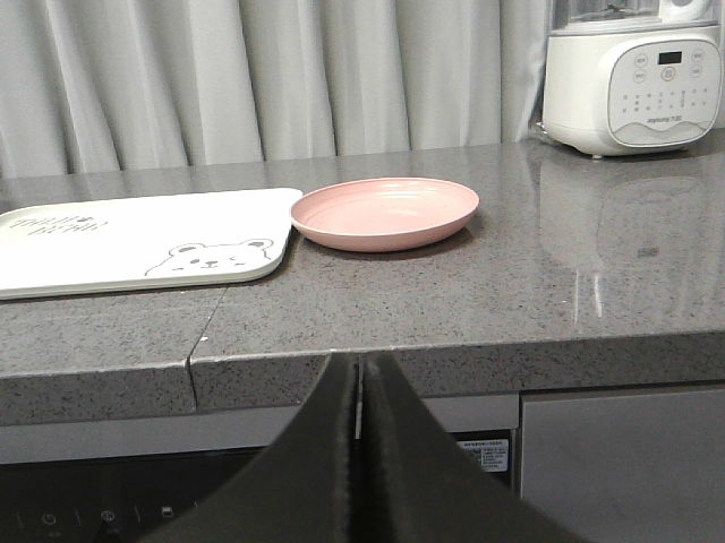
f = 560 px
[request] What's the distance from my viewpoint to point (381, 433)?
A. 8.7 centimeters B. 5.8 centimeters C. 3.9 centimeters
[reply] A
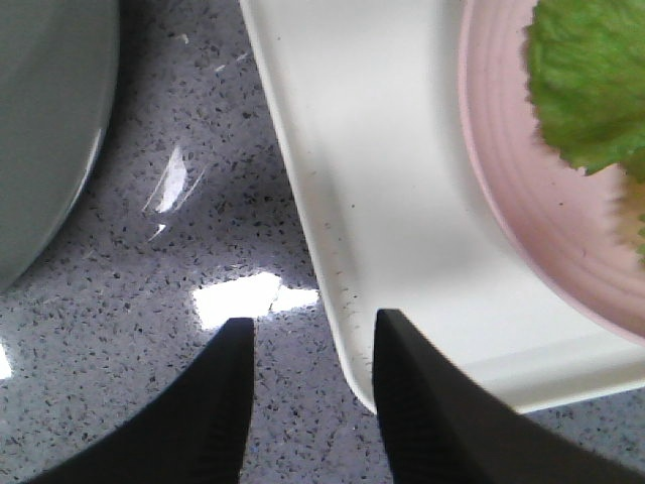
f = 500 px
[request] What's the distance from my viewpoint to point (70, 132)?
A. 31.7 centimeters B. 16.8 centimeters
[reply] B
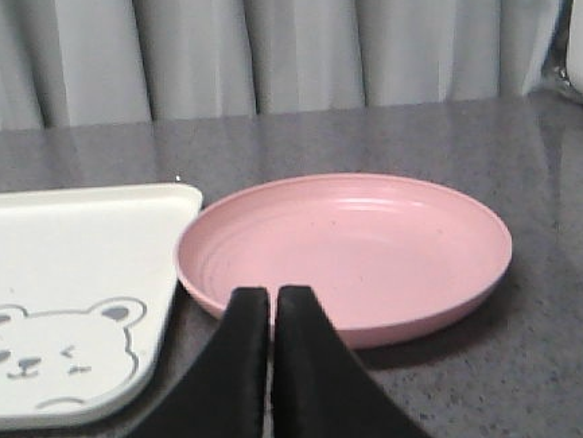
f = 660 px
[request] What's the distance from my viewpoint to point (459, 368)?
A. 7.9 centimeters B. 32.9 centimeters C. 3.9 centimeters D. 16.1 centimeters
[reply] B
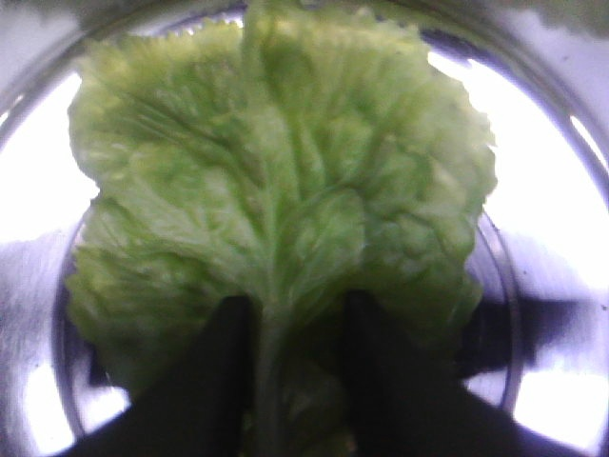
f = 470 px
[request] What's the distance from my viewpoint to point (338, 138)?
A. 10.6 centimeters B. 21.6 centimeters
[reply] A
